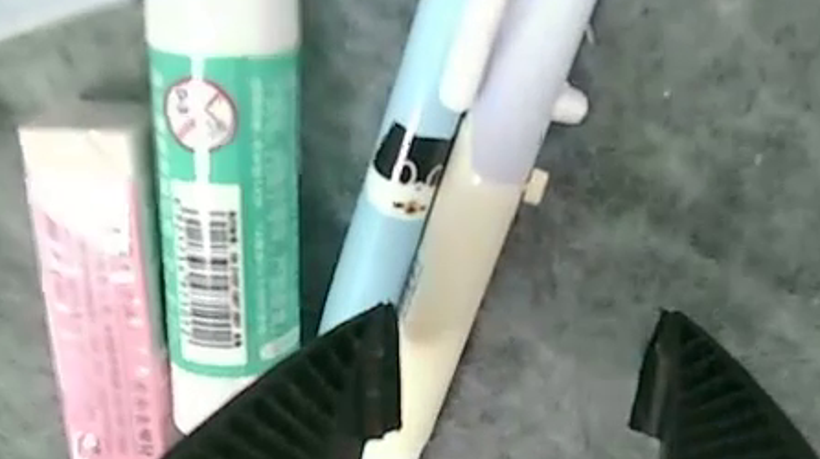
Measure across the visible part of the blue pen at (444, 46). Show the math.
Actual size: about 1.2 cm
Edge pixels: (409, 35), (486, 59)
Size in the image = sqrt((486 - 409)^2 + (59 - 35)^2) = 81 px
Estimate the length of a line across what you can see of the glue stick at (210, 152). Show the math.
Actual size: about 1.9 cm
Edge pixels: (157, 152), (296, 152)
Size in the image = 296 - 157 = 139 px
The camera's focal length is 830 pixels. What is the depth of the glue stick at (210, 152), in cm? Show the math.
Distance = focal length * actual size / size in the image = 830 * 1.9 / 139 = 11.3 cm
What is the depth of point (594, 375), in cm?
14.3
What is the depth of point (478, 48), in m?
0.12
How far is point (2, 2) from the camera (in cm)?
8.9
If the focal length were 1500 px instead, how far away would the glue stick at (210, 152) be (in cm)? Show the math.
Distance = focal length * actual size / size in the image = 1500 * 1.9 / 139 = 20.5 cm
